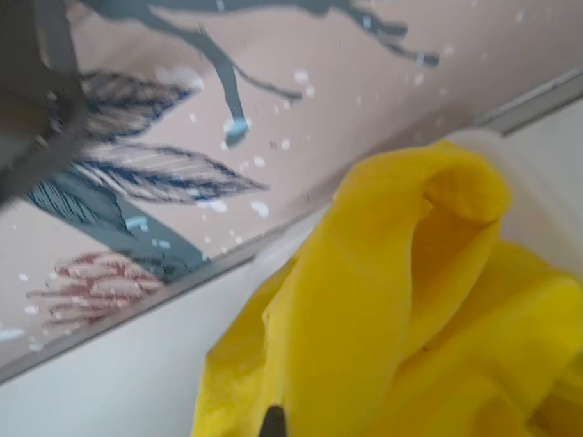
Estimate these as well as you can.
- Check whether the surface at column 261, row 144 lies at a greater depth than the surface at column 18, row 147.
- Yes
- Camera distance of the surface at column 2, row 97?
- Around 202 millimetres
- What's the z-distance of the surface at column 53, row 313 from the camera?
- Around 680 millimetres
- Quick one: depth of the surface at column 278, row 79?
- Around 420 millimetres
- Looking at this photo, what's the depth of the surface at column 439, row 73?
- Around 441 millimetres
